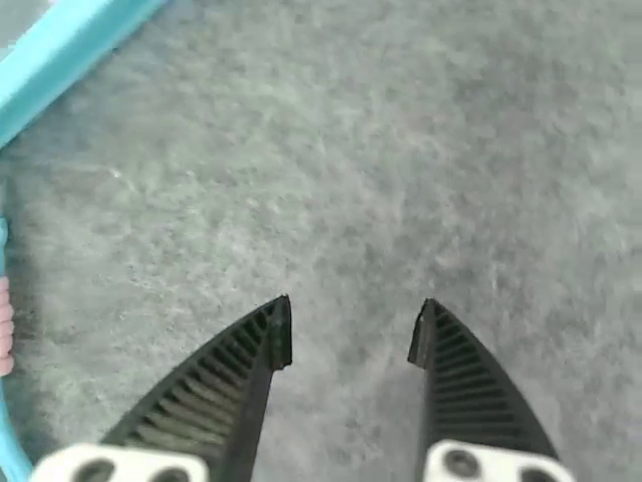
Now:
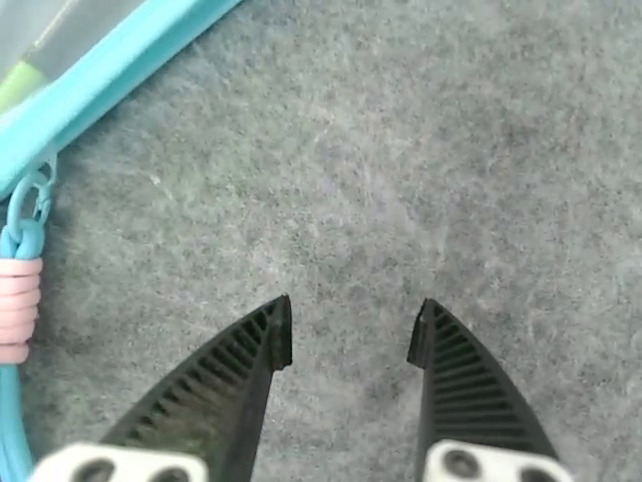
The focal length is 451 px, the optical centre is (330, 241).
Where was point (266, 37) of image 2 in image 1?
[206, 19]
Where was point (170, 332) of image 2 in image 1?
[148, 317]
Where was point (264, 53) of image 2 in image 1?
[206, 36]
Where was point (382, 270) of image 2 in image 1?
[343, 237]
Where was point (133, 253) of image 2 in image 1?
[105, 245]
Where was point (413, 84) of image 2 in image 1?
[358, 51]
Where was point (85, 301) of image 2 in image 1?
[67, 294]
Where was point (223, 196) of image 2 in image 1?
[183, 182]
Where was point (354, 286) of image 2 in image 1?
[318, 255]
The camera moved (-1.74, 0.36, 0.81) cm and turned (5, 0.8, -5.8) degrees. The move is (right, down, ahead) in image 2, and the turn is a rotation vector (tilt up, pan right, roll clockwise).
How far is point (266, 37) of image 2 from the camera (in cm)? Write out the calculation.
Match in image 1: (206, 19)
Lens distortion: small
With the camera's turn undone = (206, 19) rotated by (-5, -0.8, 5.8) degrees = (225, 54)
Parallax in x = 225 - 266 = -41 px
Pixels from centre = 225 - 330 = -105 px
Depth = (focal length × move right - pixels from centre × move ahead) / parallax = (451 × (-1.74) - (-105) × 0.81) / (-41) = (-784.74 - (-85.05)) / (-41) = -699.69 / (-41) = 17.1 cm
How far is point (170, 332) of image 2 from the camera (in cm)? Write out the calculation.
Match in image 1: (148, 317)
Lens distortion: small
With the camera's turn undone = (148, 317) rotated by (-5, -0.8, 5.8) degrees = (129, 339)
Parallax in x = 129 - 170 = -41 px
Pixels from centre = 129 - 330 = -201 px
Depth = (focal length × move right - pixels from centre × move ahead) / parallax = (451 × (-1.74) - (-201) × 0.81) / (-41) = (-784.74 - (-162.81)) / (-41) = -621.93 / (-41) = 15.2 cm
